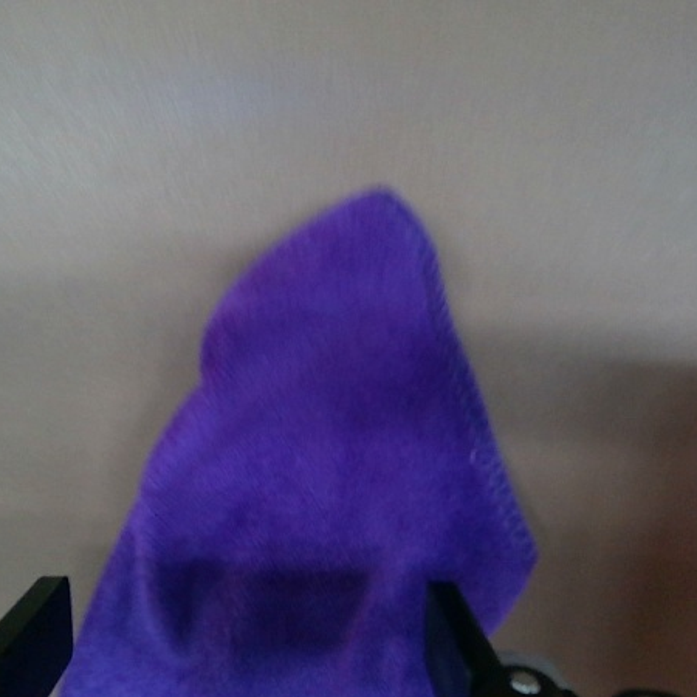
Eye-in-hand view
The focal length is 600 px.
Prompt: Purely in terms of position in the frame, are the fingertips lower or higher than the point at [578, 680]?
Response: Higher.

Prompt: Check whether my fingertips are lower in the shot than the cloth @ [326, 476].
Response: Yes.

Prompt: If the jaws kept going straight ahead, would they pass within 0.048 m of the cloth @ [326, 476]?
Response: yes

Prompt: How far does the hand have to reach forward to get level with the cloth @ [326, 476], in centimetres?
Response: Roughly 0.6 cm.

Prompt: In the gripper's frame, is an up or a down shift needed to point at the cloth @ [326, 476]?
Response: Up.

